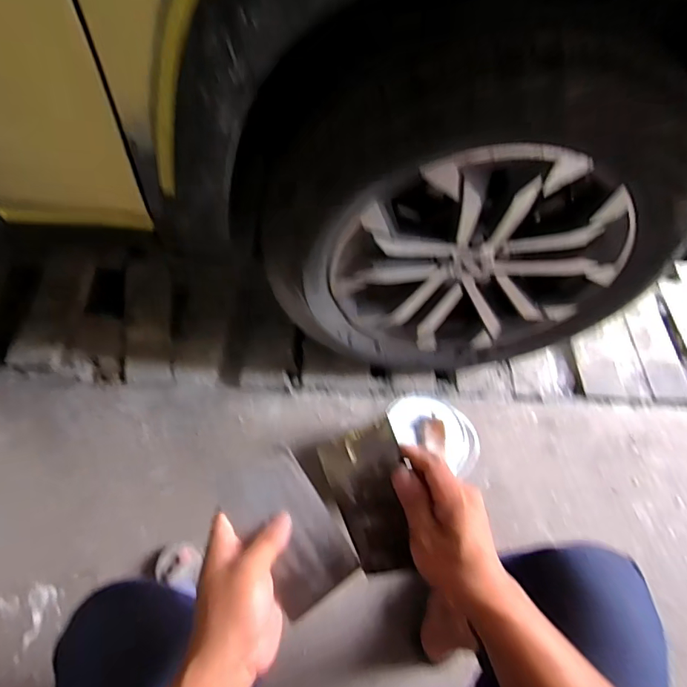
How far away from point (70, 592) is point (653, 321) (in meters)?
1.471

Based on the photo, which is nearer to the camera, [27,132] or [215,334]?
[27,132]

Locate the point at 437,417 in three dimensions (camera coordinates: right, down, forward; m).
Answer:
(0.169, 0.133, 0.850)

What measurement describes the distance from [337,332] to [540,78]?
57.0 cm

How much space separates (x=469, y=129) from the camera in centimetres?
58.3

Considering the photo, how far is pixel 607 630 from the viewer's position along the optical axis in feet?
1.475

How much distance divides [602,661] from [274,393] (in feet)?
2.494

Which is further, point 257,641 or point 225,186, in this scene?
point 225,186

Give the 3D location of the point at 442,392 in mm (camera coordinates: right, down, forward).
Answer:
(239, 117, 1135)

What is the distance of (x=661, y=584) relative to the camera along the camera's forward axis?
93.5 centimetres

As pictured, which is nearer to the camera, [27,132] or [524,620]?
[524,620]

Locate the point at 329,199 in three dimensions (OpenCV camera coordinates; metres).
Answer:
(-0.021, -0.211, 0.693)

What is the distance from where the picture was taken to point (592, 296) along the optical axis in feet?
3.074

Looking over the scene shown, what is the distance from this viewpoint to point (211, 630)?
32.8 cm

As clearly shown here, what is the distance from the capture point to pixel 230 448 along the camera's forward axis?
987 mm

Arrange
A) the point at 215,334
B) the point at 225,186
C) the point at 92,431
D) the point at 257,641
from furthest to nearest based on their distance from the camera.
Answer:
the point at 215,334 → the point at 92,431 → the point at 225,186 → the point at 257,641

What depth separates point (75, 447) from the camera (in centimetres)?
94.9

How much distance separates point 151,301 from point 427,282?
2.562ft

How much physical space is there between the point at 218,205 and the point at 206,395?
50.2cm

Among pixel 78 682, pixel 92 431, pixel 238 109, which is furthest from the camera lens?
pixel 92 431

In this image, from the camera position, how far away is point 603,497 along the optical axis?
1.010 metres

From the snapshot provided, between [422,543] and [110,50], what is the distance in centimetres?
58.3

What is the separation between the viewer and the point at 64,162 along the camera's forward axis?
2.344 ft
